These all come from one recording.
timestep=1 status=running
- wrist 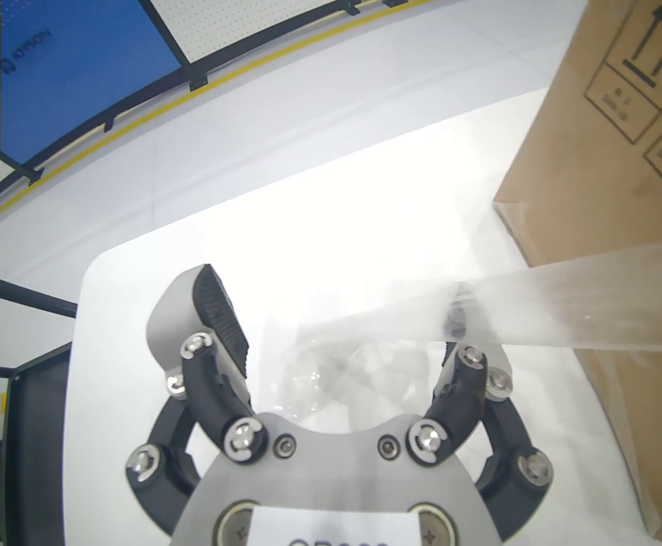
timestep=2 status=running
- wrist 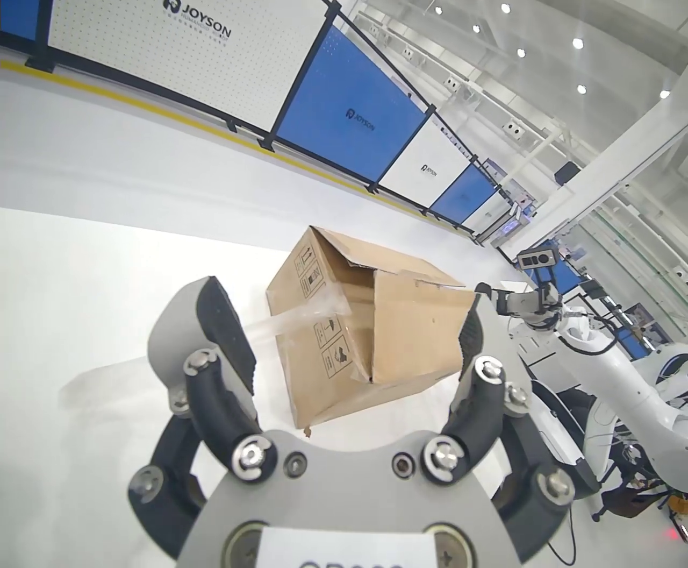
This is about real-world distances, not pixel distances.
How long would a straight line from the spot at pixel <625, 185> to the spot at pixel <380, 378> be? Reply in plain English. They're about 723.2 cm apart.
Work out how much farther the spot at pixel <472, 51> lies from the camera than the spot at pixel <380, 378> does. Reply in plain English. Around 565.9 cm deeper.
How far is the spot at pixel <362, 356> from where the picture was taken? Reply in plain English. That's 27.5 cm.
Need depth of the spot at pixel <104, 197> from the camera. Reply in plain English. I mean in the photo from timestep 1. Approximately 134.6 cm.
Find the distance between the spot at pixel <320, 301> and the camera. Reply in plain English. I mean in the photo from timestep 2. It's roughly 33.0 cm from the lens.
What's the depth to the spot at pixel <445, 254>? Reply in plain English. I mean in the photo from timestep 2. Looks like 381.7 cm.
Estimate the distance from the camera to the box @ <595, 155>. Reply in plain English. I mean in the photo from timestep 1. Maybe 10.1 cm.
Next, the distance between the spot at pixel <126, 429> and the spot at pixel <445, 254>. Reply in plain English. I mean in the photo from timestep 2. Estimated: 398.5 cm.
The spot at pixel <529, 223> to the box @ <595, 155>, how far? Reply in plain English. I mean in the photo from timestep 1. My estimate is 6.6 cm.
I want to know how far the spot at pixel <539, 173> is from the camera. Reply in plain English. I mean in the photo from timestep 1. Approximately 14.0 cm.
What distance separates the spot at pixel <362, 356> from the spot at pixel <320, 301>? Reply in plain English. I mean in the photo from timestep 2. Estimated: 9.4 cm.
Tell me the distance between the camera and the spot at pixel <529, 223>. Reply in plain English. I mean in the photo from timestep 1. Maybe 16.2 cm.
